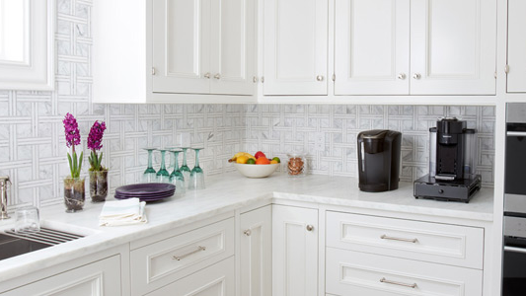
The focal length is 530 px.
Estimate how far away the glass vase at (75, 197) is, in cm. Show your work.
Opposite edges: (74, 177), (74, 212)
Actual span ≈ 14.1 cm
Apparent span = 212 − 177 = 35 px
Depth = focal length × actual span ÷ apparent span = 530 × 14.1 ÷ 35 = 213.5 cm
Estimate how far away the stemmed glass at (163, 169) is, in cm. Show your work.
Opposite edges: (163, 149), (163, 182)
Actual span ≈ 16.1 cm
Apparent span = 182 − 149 = 33 px
Depth = focal length × actual span ÷ apparent span = 530 × 16.1 ÷ 33 = 258.6 cm
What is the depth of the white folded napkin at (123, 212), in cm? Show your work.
Opposite edges: (99, 215), (145, 209)
Actual span ≈ 17.3 cm
Apparent span = √((145 − 99)² + (215 − 209)²) = 46 px
Depth = focal length × actual span ÷ apparent span = 530 × 17.3 ÷ 46 = 199.3 cm
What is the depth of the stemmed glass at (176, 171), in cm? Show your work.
Opposite edges: (177, 148), (177, 189)
Actual span ≈ 19.8 cm
Apparent span = 189 − 148 = 41 px
Depth = focal length × actual span ÷ apparent span = 530 × 19.8 ÷ 41 = 256.0 cm
